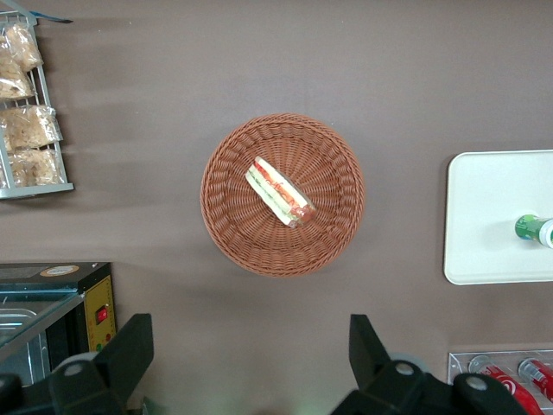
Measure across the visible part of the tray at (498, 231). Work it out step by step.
Actual size ≈ 25.6 cm
Edge pixels: (498, 151), (498, 283)
Size in pixels = 283 − 151 = 132 px
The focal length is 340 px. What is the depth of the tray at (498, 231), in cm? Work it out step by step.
Distance = focal length × actual size / size in pixels = 340 × 25.6 / 132 = 65.9 cm
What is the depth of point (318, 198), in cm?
61.4
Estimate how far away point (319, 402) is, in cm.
69.4
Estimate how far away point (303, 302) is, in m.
0.66
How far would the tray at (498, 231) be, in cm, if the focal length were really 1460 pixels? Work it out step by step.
Distance = focal length × actual size / size in pixels = 1460 × 25.6 / 132 = 283.2 cm
